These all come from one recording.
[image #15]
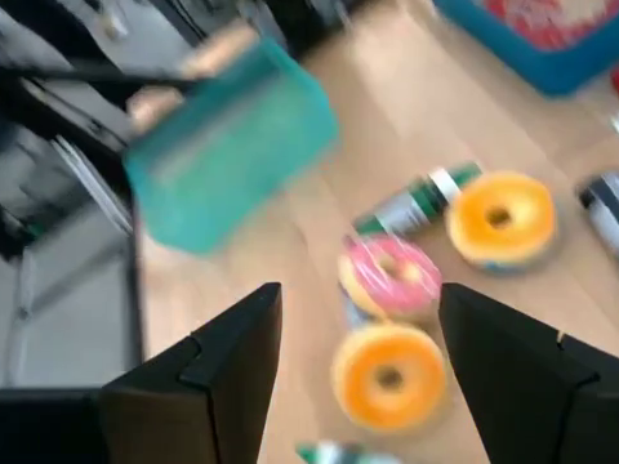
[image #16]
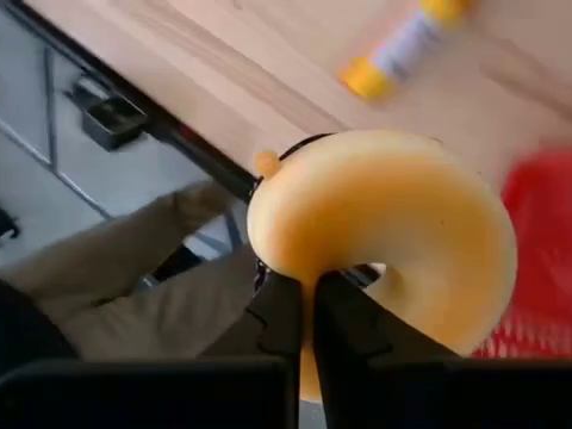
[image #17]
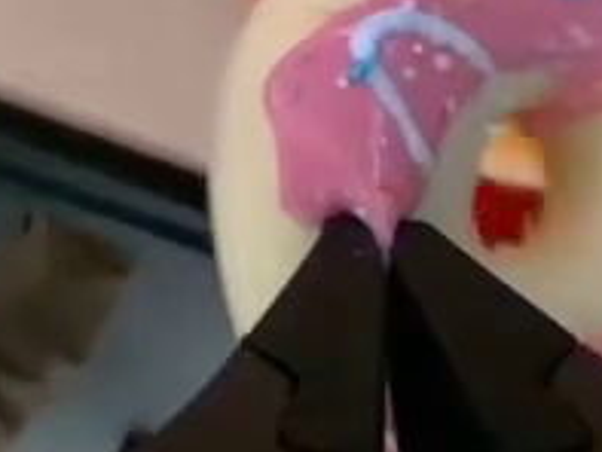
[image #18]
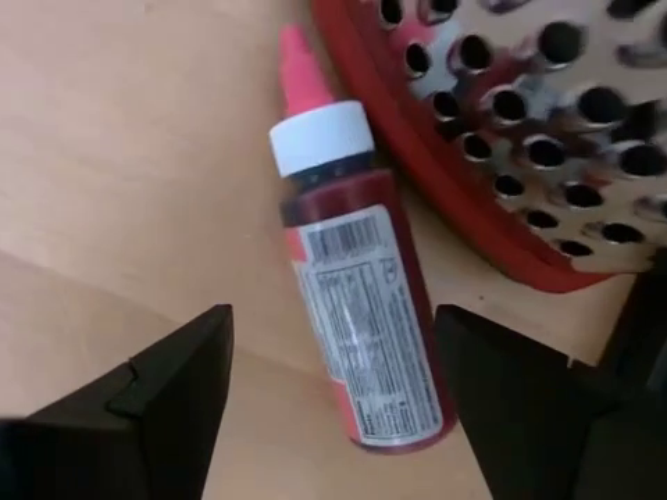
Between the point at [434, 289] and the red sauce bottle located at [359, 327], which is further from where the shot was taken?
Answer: the point at [434, 289]
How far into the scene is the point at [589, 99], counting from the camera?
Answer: 9 cm
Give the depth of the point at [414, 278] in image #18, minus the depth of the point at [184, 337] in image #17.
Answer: -107 cm
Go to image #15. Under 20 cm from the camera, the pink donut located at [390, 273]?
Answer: nope
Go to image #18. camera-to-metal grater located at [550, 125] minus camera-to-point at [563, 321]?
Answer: -7 cm
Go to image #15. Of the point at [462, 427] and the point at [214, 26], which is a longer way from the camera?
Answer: the point at [214, 26]
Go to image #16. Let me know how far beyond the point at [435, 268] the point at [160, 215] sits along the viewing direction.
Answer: 87 cm
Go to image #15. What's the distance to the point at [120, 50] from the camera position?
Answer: 309 cm
